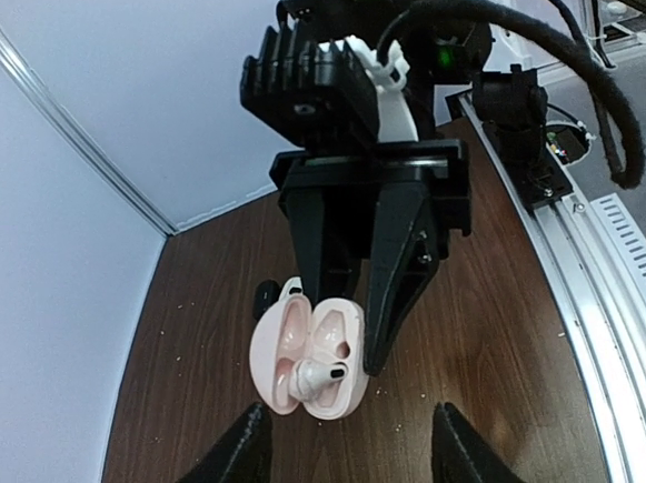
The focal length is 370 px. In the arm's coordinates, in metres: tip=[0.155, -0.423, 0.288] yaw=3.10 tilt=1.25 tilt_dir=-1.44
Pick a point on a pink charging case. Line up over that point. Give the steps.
Pink charging case: at (305, 352)
Where the gripper would land: (488, 481)
Gap right in the picture ≈ -0.029 m
Gap up in the picture ≈ 0.035 m
Picture right, in the arm's axes = (cos(yaw), sin(yaw)) = (cos(3.10), sin(3.10)) = (-0.999, 0.042)
Picture up, in the arm's axes = (-sin(yaw), cos(yaw)) = (-0.042, -0.999)
Move = gap right * picture right + gap up * picture up = -0.029 * (-0.999, 0.042) + 0.035 * (-0.042, -0.999) = (0.028, -0.036) m
New position = tip + move = (0.155, -0.423) + (0.028, -0.036) = (0.183, -0.459) m
Length of the move = sqrt(0.028^2 + (-0.036)^2) = 0.046 m
Lined up to begin with (within 0.02 m)? 0.046 >= 0.02, so no
